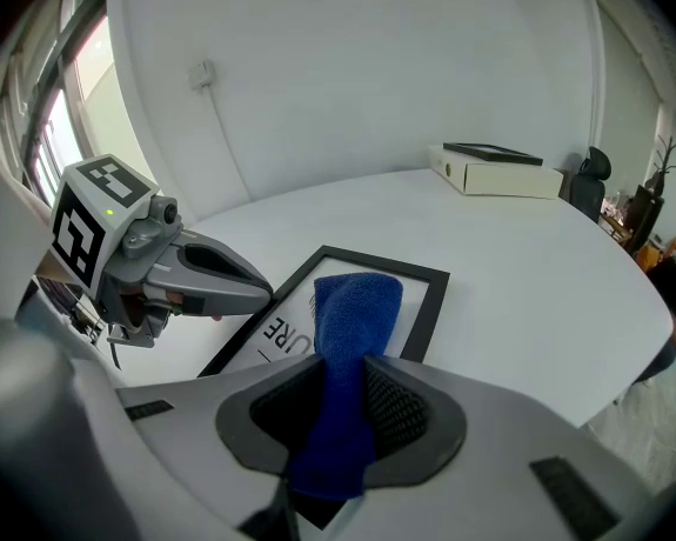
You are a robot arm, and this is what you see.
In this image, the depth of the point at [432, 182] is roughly 35.0cm.
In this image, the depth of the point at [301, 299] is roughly 17.3cm.
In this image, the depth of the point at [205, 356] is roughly 15.3cm.
